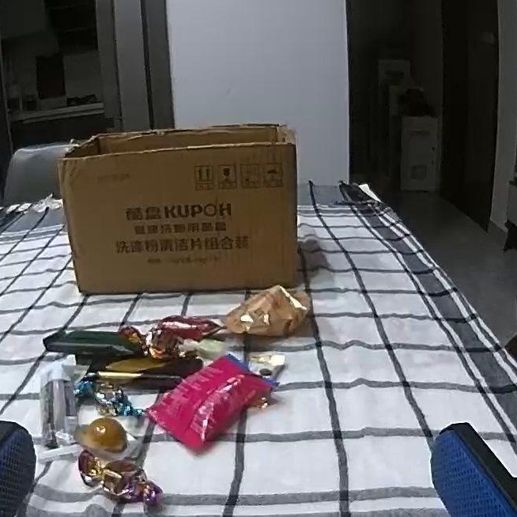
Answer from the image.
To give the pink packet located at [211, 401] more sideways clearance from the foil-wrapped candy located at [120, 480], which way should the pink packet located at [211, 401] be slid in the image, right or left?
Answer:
right
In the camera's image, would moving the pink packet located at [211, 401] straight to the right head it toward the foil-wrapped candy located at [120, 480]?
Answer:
no
